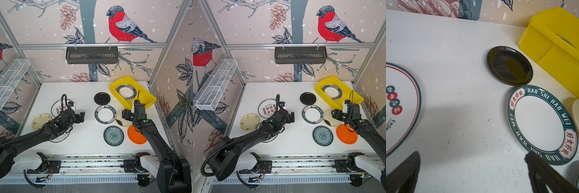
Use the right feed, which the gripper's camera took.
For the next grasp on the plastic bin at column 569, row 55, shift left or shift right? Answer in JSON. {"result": "right"}
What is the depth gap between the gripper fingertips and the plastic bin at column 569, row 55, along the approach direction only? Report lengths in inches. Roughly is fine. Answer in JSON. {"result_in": 10}
